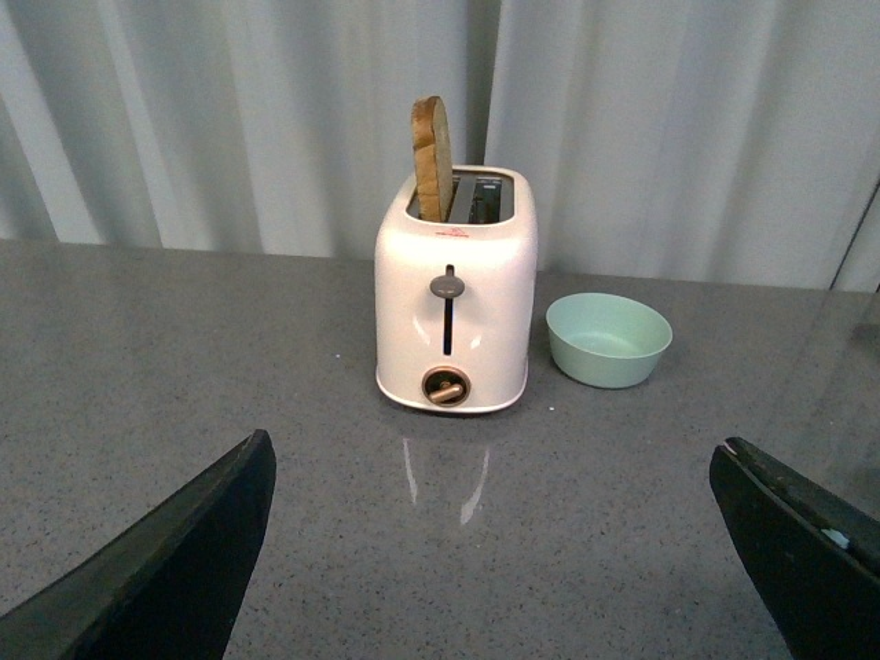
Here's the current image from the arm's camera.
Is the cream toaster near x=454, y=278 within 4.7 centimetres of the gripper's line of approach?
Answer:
no
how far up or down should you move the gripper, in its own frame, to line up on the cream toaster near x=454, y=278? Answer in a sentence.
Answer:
Move 8.6 centimetres down.
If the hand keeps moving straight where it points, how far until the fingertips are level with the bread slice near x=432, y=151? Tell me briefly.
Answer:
36.4 centimetres or so.
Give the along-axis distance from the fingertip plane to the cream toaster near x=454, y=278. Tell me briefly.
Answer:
27.3 centimetres ahead.
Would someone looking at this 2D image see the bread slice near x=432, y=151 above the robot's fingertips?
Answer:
Yes.
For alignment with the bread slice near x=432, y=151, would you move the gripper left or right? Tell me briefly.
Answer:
Confirmed: left.
